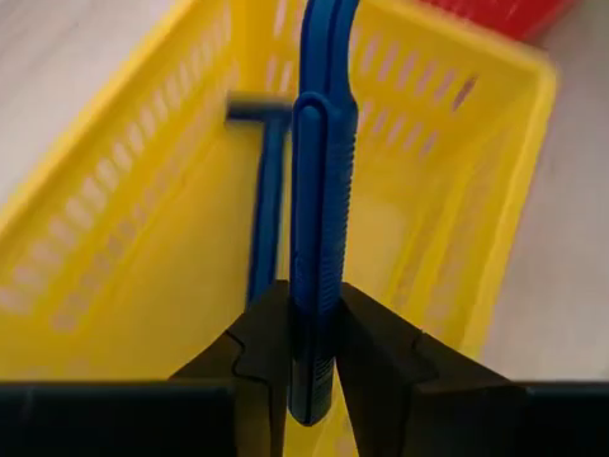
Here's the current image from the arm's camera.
Prompt: Quick one: depth of the point at column 76, row 319?
a: 12.6 cm b: 21.9 cm c: 7.3 cm
Response: a

Prompt: Quick one: depth of the yellow bin at column 94, row 241?
a: 12.2 cm b: 48.1 cm c: 24.2 cm
Response: a

Prompt: Quick one: depth of the blue razor at column 319, row 191?
a: 8.0 cm b: 17.7 cm c: 11.9 cm
Response: a

Prompt: Quick one: depth of the point at column 51, row 230?
a: 45.7 cm b: 27.9 cm c: 10.4 cm d: 17.0 cm
Response: c

Prompt: Quick one: depth of the point at column 8, row 185?
a: 8.2 cm b: 4.4 cm c: 15.1 cm
Response: c

Prompt: Quick one: depth of the point at column 20, row 76?
a: 16.9 cm b: 6.8 cm c: 10.7 cm
Response: a

Prompt: distance camera the point at column 322, row 169
a: 4.5 cm b: 7.8 cm
Response: b

Prompt: The point at column 534, row 321 vs the point at column 61, row 150, which is nearer the lens?
a: the point at column 534, row 321 b: the point at column 61, row 150
Response: b

